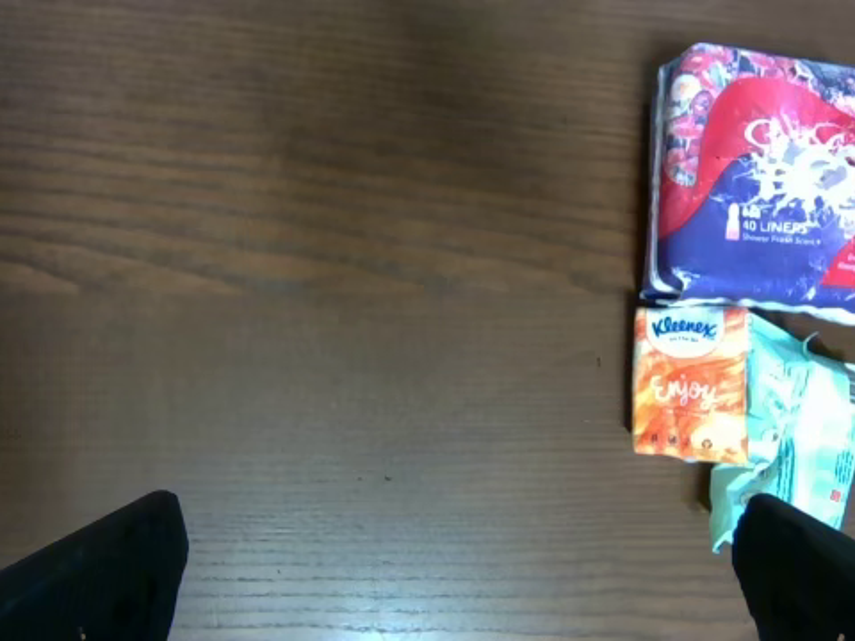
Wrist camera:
Question: Please report the distance between the lens and the teal packet.
Answer: 11.2 inches

Question: Relative to the hand, does the teal packet fall on the left or right?
Answer: right

Question: Operator check: the purple liner pack left or right of TCP?
Answer: right

Question: To aim straight at the purple liner pack, how far up or down in the gripper frame should the gripper travel?
Answer: 0.6 inches up

Question: Question for the scene: gripper goes 20 inches ahead in its facing direction — is the purple liner pack still beyond it? Return a boolean.
Answer: false

